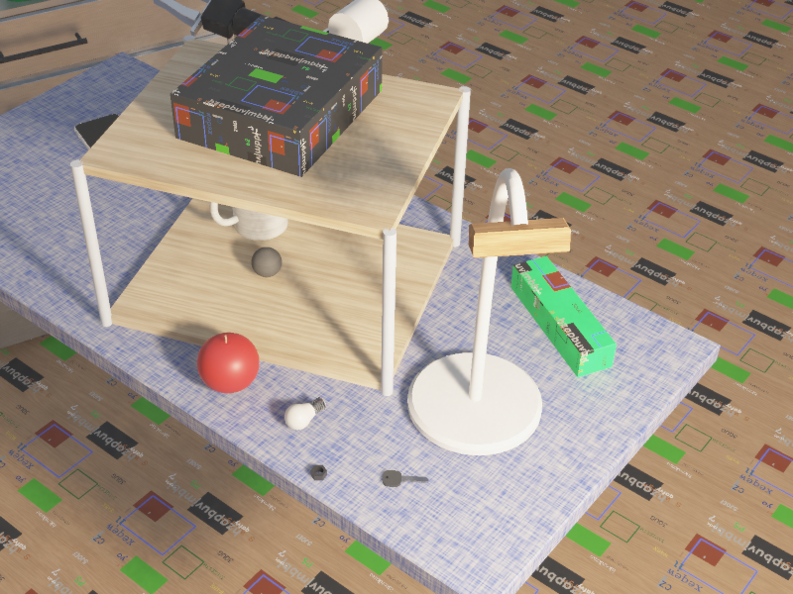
Is it more than 1.2 m from the camera to the point at x=470, y=216?
Answer: Yep.
distance camera the box at x=563, y=317
Answer: About 1.51 m.
the depth at the bulb at x=303, y=413?
Answer: About 1.40 m.
how far away is the ball at x=266, y=261 from the camera in this shot
Answer: About 1.57 m.
Please tell me the depth of the point at x=490, y=268 as seen from the camera.
Answer: About 1.29 m.
